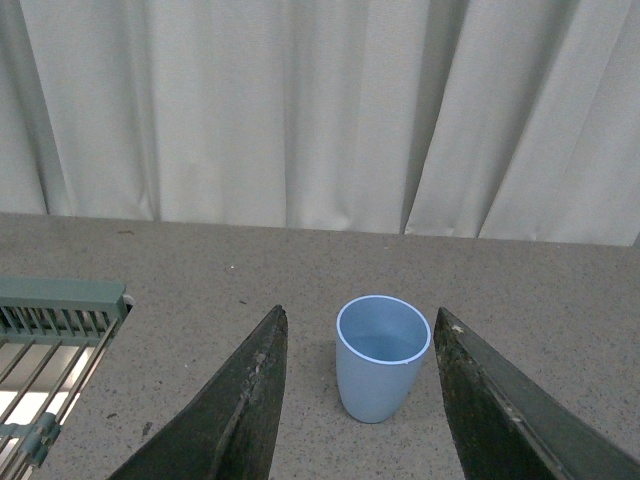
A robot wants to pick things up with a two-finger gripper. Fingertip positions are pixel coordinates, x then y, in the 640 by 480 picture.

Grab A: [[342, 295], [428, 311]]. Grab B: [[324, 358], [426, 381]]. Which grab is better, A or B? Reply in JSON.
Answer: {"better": "B", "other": "misses"}

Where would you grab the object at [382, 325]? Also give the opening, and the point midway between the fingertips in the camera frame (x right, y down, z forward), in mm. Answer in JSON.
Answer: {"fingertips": [[328, 336], [429, 359]], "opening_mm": 90, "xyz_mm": [52, 89, 352]}

